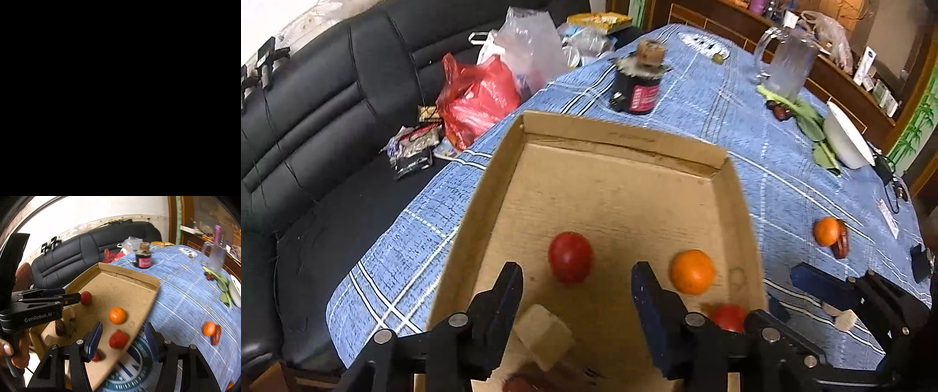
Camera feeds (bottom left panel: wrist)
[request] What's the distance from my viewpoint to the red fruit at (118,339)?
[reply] Depth: 13.8 centimetres.
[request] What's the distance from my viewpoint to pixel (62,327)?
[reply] Depth: 15.7 centimetres.
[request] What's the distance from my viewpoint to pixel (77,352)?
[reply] Depth: 5.9 centimetres.
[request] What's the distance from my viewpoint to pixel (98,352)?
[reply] Depth: 14.4 centimetres.
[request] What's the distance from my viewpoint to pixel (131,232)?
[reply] Depth: 89.5 centimetres.
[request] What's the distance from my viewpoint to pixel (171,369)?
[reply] Depth: 4.2 centimetres.
